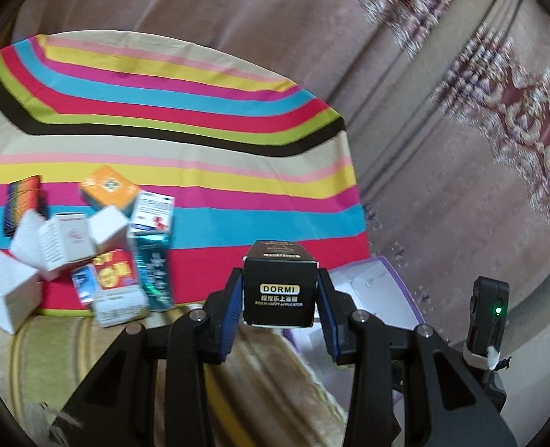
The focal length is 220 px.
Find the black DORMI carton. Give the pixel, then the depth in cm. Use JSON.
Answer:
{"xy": [280, 295], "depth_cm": 10.8}

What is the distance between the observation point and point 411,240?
0.920 meters

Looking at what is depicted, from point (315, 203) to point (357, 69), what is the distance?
0.502 metres

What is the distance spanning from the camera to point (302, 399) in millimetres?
131

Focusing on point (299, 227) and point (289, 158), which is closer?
point (299, 227)

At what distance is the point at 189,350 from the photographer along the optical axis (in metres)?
0.059

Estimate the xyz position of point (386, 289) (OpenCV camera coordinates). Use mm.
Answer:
(248, 150, 441)

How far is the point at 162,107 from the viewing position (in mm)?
421

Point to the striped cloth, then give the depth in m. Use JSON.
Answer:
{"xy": [190, 141], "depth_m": 0.393}

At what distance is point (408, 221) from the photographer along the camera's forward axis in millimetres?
935

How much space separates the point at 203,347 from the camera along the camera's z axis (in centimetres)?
6.6

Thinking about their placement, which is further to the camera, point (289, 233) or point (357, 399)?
point (289, 233)

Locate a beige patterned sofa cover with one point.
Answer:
(78, 348)

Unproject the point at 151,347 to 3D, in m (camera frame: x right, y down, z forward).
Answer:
(-0.046, 0.046, 0.064)

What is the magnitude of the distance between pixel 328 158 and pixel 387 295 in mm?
346

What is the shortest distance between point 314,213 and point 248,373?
0.339m

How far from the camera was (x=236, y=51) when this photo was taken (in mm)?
505

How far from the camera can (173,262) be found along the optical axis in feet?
0.745

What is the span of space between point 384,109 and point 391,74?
206 millimetres

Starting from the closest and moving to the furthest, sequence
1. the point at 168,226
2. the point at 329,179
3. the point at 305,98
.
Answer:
1. the point at 168,226
2. the point at 329,179
3. the point at 305,98
